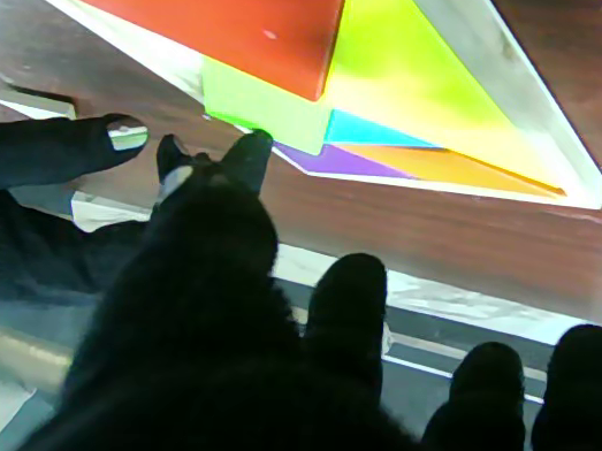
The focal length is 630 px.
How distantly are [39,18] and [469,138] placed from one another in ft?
0.612

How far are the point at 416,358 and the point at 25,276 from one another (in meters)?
0.425

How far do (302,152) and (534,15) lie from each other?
5.84 inches

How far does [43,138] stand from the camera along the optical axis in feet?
0.854

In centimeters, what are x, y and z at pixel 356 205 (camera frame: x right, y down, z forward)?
(3.4, -1.2, 37.3)

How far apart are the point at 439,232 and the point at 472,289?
13.6 centimetres

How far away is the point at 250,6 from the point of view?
18.1 cm

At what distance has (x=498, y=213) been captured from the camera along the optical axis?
296mm

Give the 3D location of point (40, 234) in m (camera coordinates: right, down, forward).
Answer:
(-0.096, 0.003, 0.259)

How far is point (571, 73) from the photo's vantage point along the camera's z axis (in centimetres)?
16.7

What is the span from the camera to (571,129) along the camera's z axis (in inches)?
7.66

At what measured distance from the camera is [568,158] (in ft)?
0.652

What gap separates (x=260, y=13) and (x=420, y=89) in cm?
5.2

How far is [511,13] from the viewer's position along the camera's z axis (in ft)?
0.503

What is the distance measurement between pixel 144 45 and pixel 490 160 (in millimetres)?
131

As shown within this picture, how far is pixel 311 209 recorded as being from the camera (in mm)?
425

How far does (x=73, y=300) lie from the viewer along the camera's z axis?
267 millimetres

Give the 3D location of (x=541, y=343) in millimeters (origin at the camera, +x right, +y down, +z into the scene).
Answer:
(201, 98, 500)
